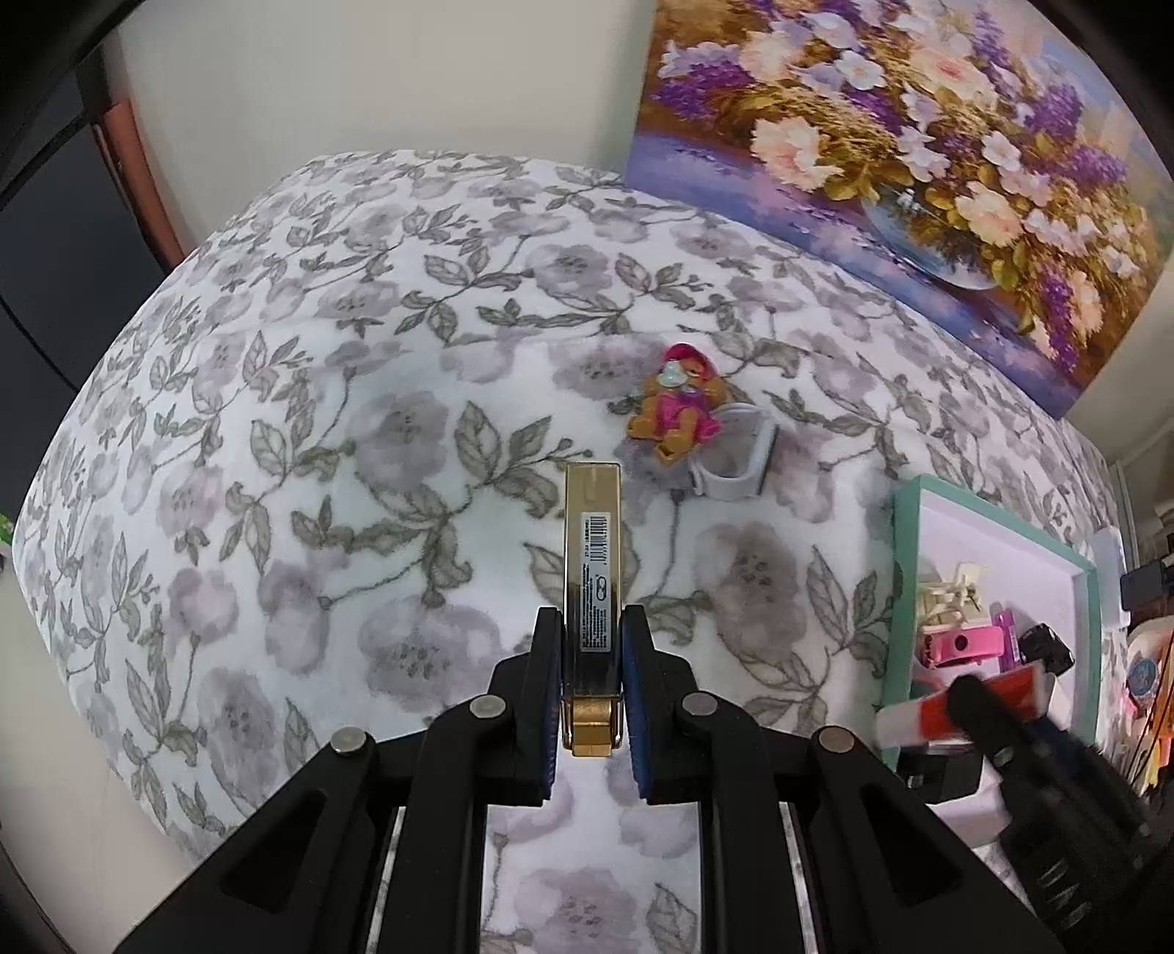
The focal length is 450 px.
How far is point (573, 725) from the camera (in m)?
0.107
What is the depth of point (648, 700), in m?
0.078
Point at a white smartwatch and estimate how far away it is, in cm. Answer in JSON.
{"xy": [738, 459], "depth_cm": 23.3}
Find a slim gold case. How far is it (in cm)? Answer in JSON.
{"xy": [592, 557], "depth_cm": 11.9}
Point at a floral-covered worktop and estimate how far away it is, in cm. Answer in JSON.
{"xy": [293, 454], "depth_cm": 23.8}
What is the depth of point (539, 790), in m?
0.063
